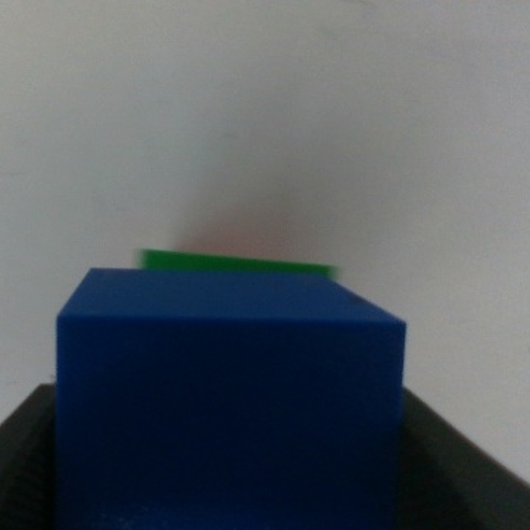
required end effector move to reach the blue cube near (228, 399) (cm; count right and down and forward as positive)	(0.3, -0.8, 0.1)
